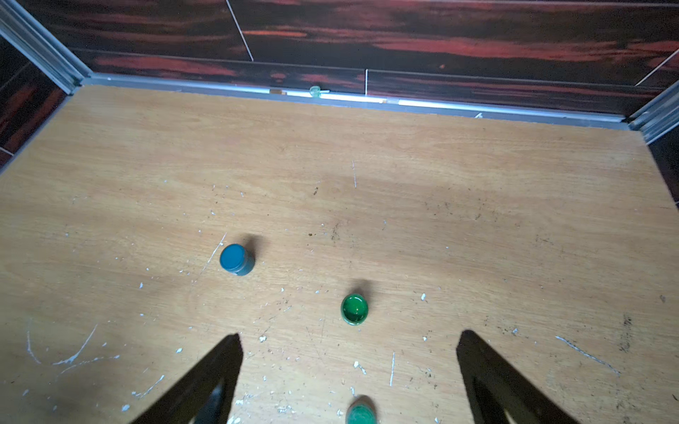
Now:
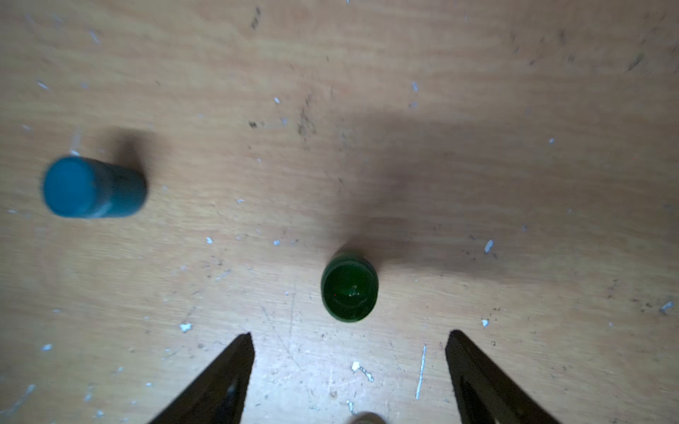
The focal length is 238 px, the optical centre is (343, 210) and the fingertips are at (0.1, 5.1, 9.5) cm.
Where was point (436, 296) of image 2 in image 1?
[398, 323]
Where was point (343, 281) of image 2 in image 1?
[351, 304]
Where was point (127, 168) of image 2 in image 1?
[249, 251]
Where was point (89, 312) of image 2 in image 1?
[208, 329]
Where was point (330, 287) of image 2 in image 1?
[345, 307]
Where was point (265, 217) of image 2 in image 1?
[312, 278]
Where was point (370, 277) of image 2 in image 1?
[365, 305]
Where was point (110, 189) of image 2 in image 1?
[247, 259]
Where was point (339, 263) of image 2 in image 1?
[349, 298]
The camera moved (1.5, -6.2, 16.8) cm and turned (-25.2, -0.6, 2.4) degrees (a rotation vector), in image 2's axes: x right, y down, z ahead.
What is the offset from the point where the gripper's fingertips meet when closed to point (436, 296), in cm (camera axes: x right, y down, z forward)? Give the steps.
Same point in image 1: (398, 323)
Lens distortion: small, but non-square pixels can throw off triangulation
Depth: about 15.3 cm
Right of the camera: about 6.0 cm
Down from the camera: about 5.2 cm
Offset = (right, down, depth) - fingertips = (6.0, 5.2, 15.3) - (0.1, 5.1, 9.5) = (5.9, 0.1, 5.8) cm
If I closed now, would that point be between the fingertips? no
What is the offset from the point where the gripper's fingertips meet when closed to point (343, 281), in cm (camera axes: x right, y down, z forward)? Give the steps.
Same point in image 1: (351, 304)
Lens distortion: small, but non-square pixels can throw off triangulation
Depth: about 12.6 cm
Right of the camera: about 0.0 cm
Down from the camera: about 3.5 cm
Offset = (right, down, depth) - fingertips = (0.0, 3.5, 12.6) - (0.1, 5.1, 9.5) = (-0.1, -1.6, 3.1) cm
If I closed now, would that point be between the fingertips? no
